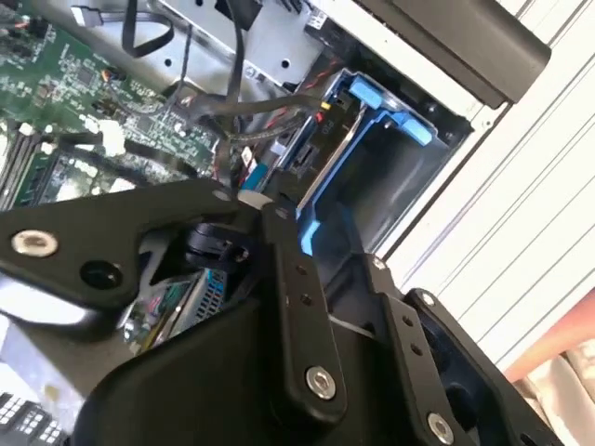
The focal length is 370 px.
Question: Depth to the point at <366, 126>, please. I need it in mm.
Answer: 219 mm

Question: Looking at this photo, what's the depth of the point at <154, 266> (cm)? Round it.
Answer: 9 cm

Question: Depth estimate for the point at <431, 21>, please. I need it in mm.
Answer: 154 mm

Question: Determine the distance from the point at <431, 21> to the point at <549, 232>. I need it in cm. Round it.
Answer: 31 cm

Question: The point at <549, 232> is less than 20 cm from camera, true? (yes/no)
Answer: no

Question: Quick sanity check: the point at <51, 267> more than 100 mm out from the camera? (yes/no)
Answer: no

